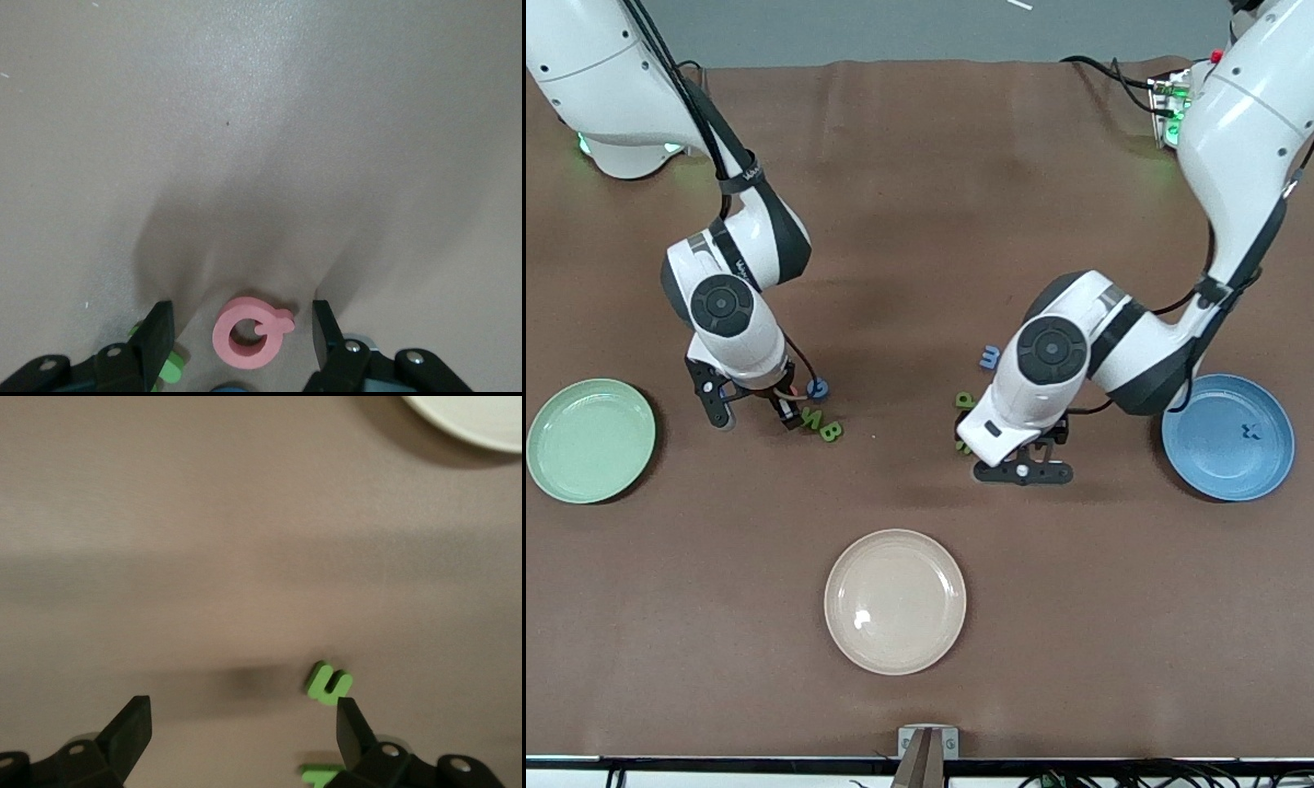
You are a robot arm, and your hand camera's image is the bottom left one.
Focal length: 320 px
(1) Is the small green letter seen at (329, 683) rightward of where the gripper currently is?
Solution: Yes
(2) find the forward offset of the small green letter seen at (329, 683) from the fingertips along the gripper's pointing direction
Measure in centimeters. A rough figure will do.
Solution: 4 cm
